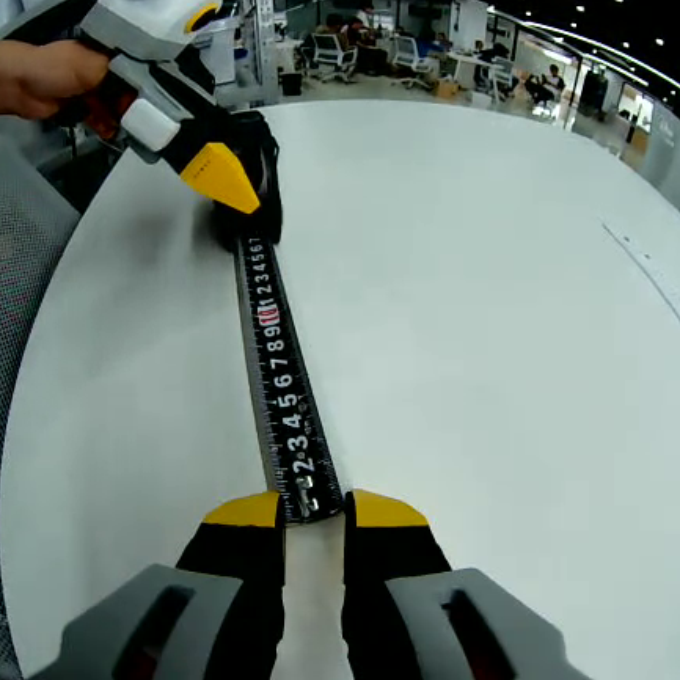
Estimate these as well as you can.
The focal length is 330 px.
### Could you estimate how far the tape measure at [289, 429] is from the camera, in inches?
Maybe 5 in.

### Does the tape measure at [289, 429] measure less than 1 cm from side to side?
Nope

